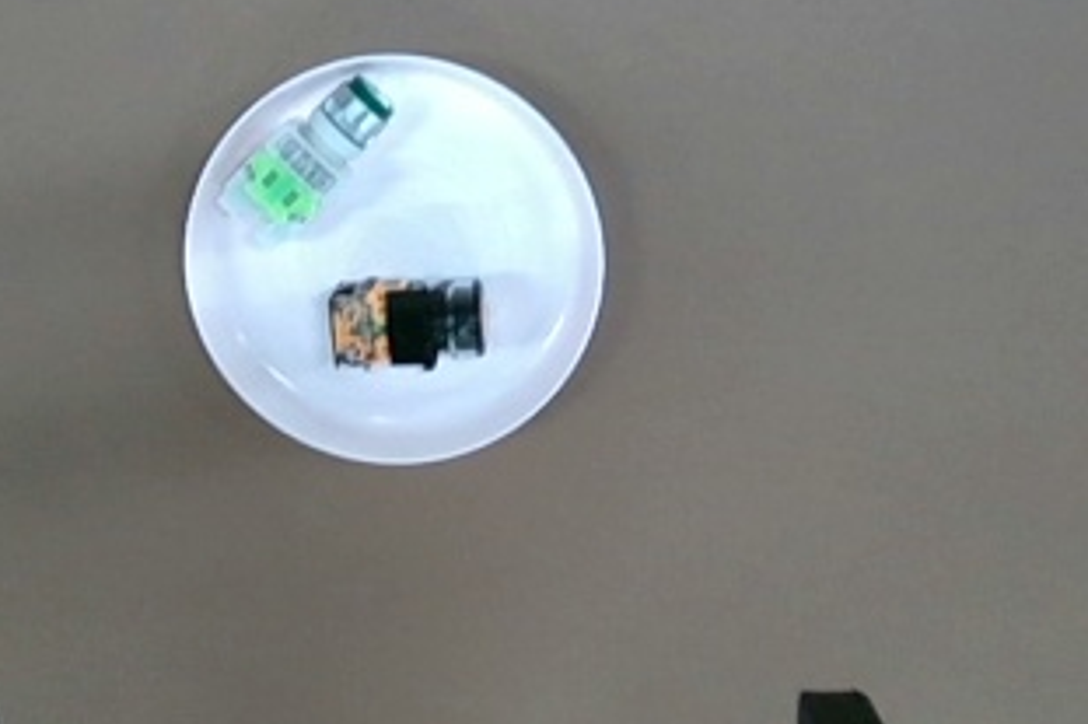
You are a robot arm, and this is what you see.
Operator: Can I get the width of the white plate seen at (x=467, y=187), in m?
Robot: 0.184 meters
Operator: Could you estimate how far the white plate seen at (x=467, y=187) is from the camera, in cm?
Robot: 60.1 centimeters
